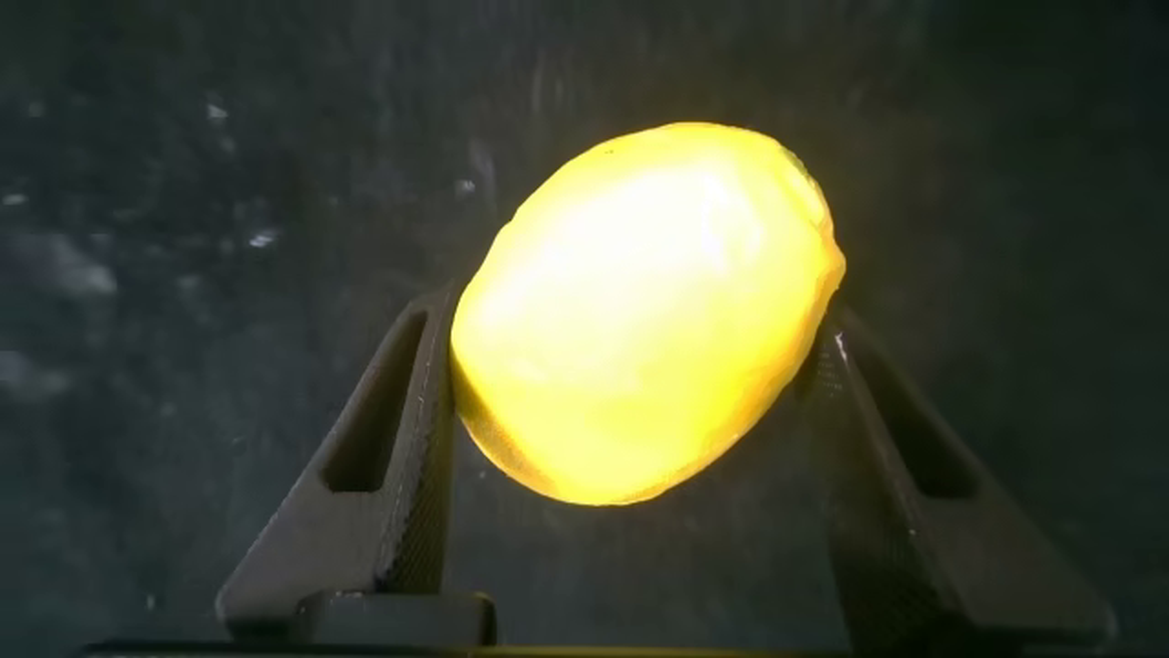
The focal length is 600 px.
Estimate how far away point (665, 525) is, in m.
0.173
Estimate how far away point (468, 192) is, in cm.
15.7
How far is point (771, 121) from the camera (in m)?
0.141
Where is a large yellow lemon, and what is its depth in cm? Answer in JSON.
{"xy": [640, 313], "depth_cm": 9.9}
